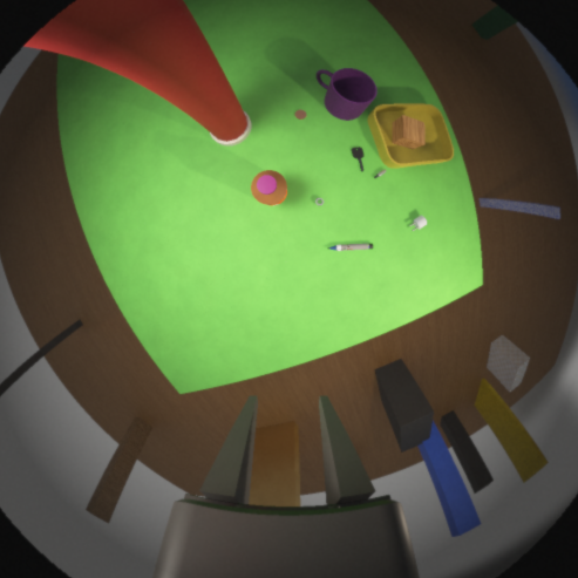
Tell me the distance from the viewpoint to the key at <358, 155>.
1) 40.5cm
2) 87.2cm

1

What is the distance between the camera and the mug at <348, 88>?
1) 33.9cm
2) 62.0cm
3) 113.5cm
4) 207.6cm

1

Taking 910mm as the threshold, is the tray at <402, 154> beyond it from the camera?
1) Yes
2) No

2

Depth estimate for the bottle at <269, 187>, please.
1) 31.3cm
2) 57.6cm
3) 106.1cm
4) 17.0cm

1

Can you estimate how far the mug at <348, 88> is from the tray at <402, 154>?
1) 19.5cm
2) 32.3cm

1

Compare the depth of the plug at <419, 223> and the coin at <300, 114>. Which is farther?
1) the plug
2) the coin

1

